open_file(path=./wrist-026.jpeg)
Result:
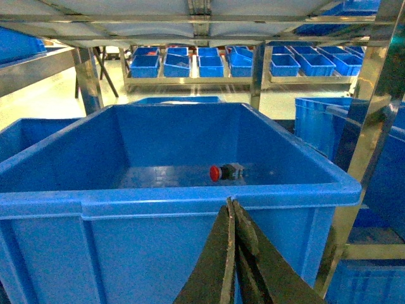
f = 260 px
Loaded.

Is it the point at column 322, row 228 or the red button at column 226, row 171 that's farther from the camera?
The red button at column 226, row 171.
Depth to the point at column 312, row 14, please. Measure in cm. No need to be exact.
46 centimetres.
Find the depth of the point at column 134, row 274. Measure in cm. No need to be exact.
24 centimetres.
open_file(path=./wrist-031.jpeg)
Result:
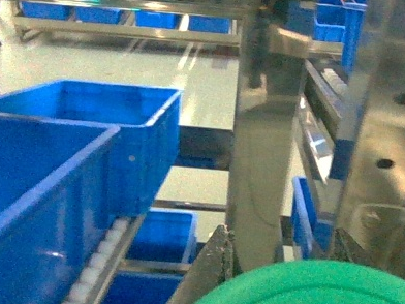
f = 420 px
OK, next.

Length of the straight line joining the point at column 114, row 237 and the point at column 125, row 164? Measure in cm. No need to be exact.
11 centimetres.
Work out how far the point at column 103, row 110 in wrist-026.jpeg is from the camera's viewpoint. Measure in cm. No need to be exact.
58 centimetres.
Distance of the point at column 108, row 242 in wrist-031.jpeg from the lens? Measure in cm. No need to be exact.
65 centimetres.
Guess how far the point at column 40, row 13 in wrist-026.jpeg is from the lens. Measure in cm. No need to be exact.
44 centimetres.
